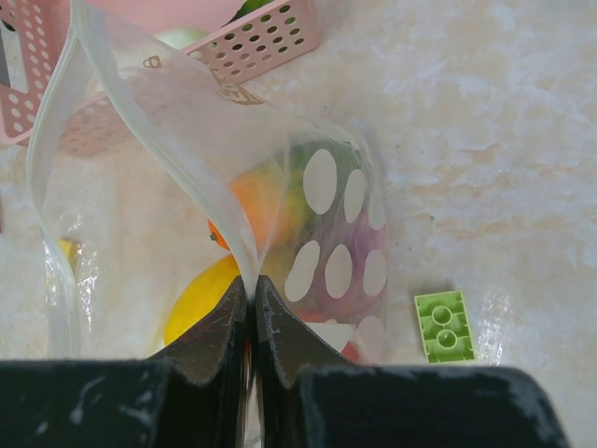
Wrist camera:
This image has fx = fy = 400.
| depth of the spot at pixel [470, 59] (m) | 0.32 |
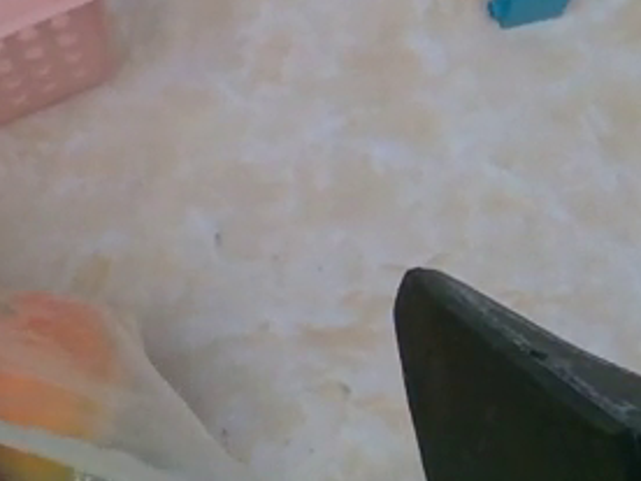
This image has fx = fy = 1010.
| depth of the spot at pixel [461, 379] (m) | 0.13 |
